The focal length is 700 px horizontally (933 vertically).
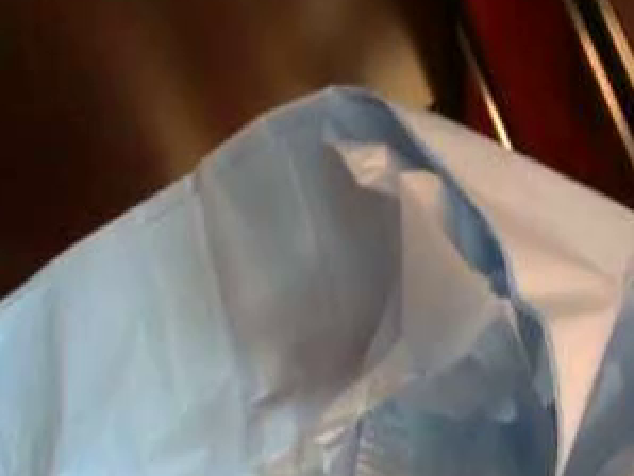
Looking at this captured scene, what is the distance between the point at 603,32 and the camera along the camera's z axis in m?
0.362

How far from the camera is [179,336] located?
1.140 ft

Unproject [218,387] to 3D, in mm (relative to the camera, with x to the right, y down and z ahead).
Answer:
(-47, 54, 333)

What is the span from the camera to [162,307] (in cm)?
35.3

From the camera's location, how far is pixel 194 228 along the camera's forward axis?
350 millimetres

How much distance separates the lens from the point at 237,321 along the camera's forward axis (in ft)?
1.092

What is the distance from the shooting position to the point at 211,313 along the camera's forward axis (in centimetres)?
34.0

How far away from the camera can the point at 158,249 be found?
0.360 m

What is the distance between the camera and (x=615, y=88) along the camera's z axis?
37.5 centimetres

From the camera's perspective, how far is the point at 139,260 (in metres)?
0.363
